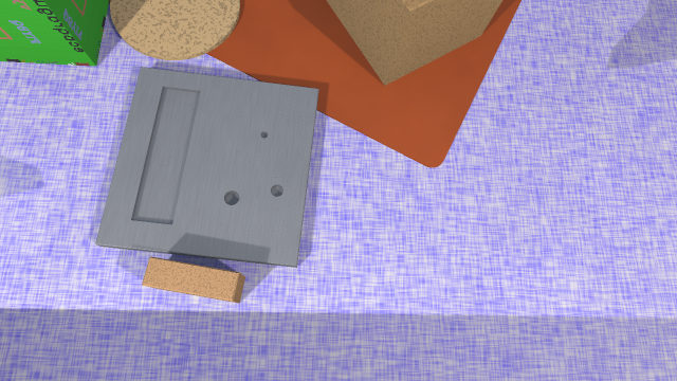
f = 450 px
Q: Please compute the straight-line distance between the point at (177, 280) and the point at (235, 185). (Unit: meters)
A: approximately 0.074 metres
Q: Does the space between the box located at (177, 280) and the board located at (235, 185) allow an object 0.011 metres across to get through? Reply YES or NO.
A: NO
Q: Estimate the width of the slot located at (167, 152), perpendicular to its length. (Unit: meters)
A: approximately 0.027 metres
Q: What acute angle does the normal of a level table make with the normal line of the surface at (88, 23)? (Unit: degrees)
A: approximately 90 degrees
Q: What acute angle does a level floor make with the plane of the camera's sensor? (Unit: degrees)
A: approximately 17 degrees
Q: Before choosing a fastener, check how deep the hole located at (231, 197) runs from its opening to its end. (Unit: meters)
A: approximately 0.007 metres
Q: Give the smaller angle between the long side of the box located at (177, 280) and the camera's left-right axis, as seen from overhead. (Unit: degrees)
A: approximately 10 degrees
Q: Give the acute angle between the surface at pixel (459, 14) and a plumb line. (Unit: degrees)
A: approximately 0 degrees
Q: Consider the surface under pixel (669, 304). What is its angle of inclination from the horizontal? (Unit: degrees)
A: approximately 0 degrees
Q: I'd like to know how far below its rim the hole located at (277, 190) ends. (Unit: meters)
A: approximately 0.004 metres
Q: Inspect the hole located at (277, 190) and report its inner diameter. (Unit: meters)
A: approximately 0.009 metres
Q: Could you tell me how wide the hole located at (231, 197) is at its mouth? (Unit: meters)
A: approximately 0.010 metres
